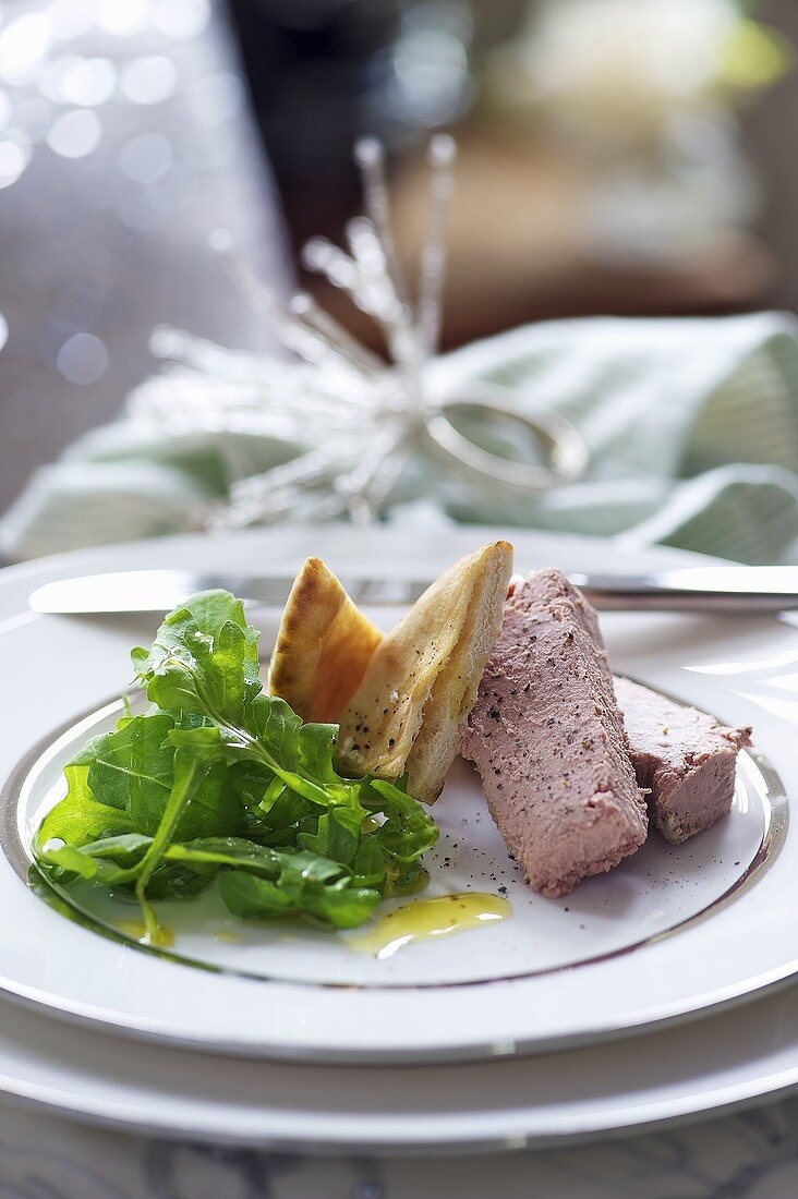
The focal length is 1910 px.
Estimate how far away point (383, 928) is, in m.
0.374
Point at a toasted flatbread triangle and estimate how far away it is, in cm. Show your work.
Pixel: (427, 675)
Edges: (377, 774), (499, 541)
Apparent size = sqrt((499 - 377)**2 + (774 - 541)**2) = 263 px
True size ~ 5.8 cm
Distance from the camera = focal length * true size / apparent size = 1910 * 5.8 / 263 = 42.1 cm
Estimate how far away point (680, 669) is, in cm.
48.9
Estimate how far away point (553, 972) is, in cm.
35.8
